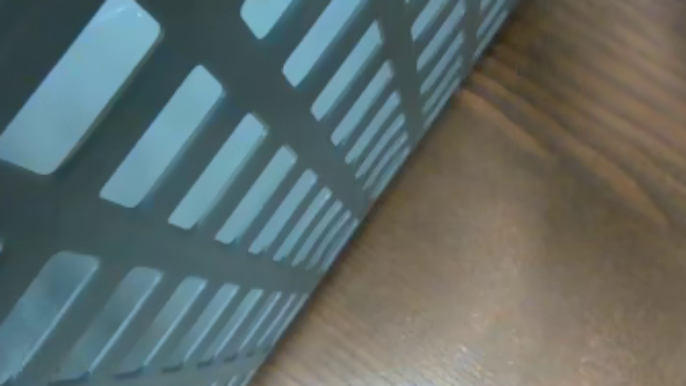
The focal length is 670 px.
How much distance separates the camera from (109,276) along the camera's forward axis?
0.135 meters

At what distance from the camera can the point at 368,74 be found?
18.9cm

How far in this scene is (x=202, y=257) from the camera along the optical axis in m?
0.168

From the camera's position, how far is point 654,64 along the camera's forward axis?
0.306 metres

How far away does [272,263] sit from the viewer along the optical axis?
0.713 feet

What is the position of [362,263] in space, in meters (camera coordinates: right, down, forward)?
(0.010, 0.034, 0.316)

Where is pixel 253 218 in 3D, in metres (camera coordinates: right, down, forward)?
(-0.023, 0.007, 0.182)

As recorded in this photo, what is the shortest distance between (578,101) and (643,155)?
1.59 inches

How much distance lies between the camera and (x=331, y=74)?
167 millimetres

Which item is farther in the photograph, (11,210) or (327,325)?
(327,325)

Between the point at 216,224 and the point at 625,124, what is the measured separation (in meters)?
0.217

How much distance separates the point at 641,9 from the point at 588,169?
0.085 metres

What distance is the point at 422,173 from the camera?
32.0cm

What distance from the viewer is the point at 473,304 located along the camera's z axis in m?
0.299

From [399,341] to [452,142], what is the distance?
9.8cm

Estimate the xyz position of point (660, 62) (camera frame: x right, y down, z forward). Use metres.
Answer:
(0.152, -0.063, 0.306)

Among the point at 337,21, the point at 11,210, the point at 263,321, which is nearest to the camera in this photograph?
the point at 11,210

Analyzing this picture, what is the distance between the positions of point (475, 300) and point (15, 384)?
20.7 centimetres

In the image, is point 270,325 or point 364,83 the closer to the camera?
point 364,83

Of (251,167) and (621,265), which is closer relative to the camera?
(251,167)

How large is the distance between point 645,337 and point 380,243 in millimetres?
129

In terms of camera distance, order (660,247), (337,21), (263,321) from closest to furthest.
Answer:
(337,21)
(263,321)
(660,247)

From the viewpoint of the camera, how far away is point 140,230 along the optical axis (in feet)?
0.444
